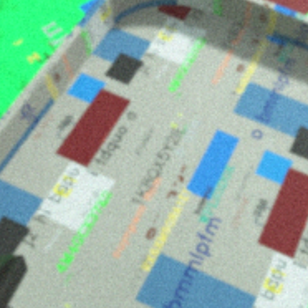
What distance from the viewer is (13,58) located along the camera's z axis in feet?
0.803

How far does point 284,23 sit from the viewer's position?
0.227 metres

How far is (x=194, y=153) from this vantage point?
0.670 ft

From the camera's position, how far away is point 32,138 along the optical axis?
215 mm

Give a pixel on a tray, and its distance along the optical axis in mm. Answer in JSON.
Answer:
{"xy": [237, 272], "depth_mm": 173}

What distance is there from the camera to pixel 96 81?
0.230 metres

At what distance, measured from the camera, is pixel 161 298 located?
0.559 feet

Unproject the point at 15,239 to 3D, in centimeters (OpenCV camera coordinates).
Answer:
(-6.0, 3.9, 18.9)

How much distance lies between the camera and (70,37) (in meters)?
0.221

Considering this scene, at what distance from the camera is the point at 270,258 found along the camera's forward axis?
0.572ft
